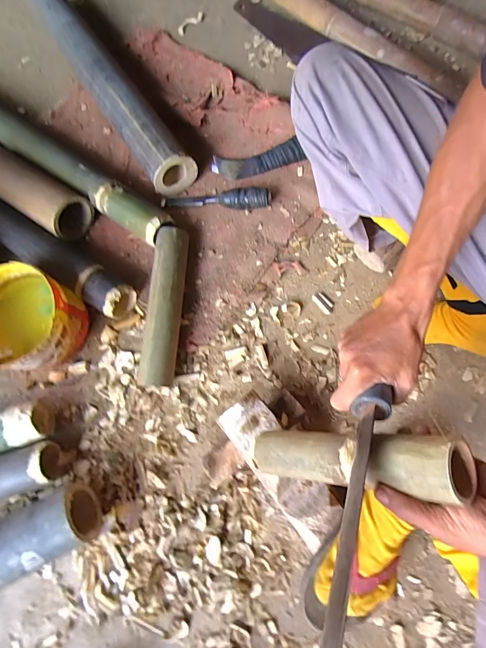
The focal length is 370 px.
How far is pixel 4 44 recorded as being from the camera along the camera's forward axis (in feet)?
2.782

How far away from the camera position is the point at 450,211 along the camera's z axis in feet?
1.041

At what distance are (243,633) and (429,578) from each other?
0.261 metres

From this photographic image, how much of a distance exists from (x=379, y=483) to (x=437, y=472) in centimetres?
5.7

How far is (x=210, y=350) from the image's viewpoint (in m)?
0.609

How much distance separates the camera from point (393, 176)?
381 millimetres

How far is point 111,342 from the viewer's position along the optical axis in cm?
62.9

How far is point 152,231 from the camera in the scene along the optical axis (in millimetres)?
608

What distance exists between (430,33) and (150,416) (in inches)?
34.18

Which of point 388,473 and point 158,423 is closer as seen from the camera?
point 388,473

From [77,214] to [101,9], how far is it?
552mm

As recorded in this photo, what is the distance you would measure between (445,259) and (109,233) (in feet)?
1.822

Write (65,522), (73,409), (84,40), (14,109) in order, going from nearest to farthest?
1. (65,522)
2. (73,409)
3. (84,40)
4. (14,109)

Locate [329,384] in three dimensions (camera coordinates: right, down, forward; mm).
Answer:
(138, 94, 572)

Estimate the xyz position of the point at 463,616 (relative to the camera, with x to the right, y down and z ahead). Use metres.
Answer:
(0.294, 0.387, 0.486)

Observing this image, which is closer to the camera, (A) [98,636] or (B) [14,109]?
(A) [98,636]

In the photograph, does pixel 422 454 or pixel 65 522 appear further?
pixel 65 522

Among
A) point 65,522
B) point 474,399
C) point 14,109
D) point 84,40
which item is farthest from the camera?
point 14,109

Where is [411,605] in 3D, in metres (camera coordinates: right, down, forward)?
(0.227, 0.374, 0.493)

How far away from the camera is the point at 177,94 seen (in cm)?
72.2

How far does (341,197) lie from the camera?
17.18 inches

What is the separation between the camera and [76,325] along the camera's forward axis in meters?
0.609

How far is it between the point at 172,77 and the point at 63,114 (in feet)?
0.762
